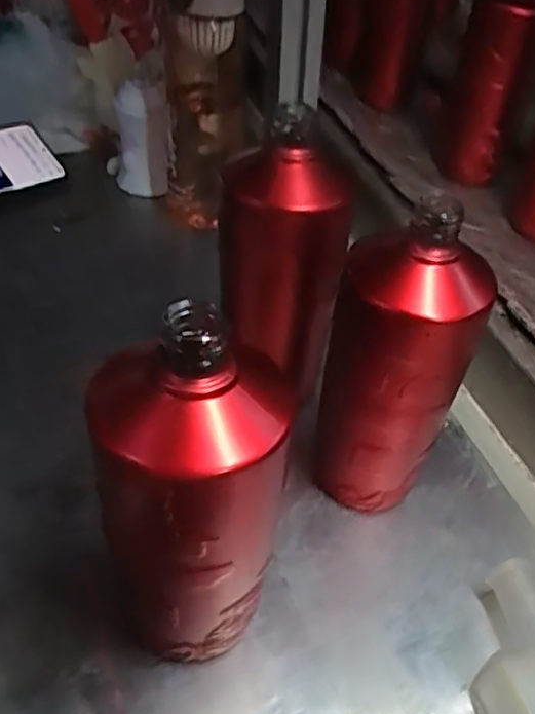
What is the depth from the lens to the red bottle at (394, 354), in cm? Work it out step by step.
Edges: (450, 199), (335, 502)
Real size parallel to the image plane ≈ 19.7 cm
Size in the image = √((450 - 335)² + (502 - 199)²) = 324 px
Focal length ≈ 650 px
Depth = focal length × real size / size in the image = 650 × 19.7 / 324 = 39.5 cm
